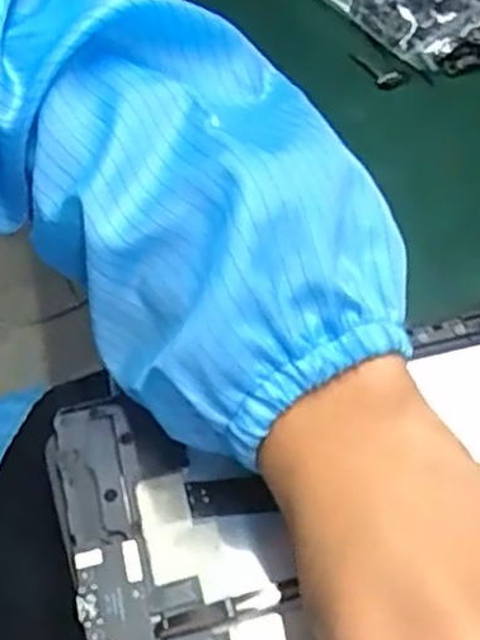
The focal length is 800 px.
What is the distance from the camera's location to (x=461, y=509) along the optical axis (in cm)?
21.0

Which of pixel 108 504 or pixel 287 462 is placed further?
pixel 108 504

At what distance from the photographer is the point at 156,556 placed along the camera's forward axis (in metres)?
0.267

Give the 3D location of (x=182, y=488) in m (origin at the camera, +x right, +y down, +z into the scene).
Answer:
(-0.020, 0.060, 0.281)

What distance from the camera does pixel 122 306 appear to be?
272 millimetres

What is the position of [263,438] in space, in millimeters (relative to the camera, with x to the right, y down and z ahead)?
(7, 35, 235)

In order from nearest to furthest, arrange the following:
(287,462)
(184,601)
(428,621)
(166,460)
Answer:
(428,621), (287,462), (184,601), (166,460)

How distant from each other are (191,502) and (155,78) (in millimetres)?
148

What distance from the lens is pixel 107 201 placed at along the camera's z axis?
26.1 centimetres

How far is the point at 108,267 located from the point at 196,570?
104mm

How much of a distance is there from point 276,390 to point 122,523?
81mm

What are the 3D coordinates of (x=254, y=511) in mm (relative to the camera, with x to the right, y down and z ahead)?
(5, 67, 277)

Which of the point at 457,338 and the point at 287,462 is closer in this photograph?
the point at 287,462

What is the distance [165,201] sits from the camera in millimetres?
254

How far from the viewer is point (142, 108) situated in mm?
277

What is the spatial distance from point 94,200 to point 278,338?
0.078 m

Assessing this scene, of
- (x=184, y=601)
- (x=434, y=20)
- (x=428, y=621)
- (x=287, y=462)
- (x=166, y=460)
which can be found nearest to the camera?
(x=428, y=621)

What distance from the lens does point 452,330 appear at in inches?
12.36

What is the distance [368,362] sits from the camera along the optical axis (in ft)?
0.763

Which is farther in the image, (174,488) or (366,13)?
(366,13)

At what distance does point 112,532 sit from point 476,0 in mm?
355

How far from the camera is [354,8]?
46.2 centimetres

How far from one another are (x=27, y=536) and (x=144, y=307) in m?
0.231
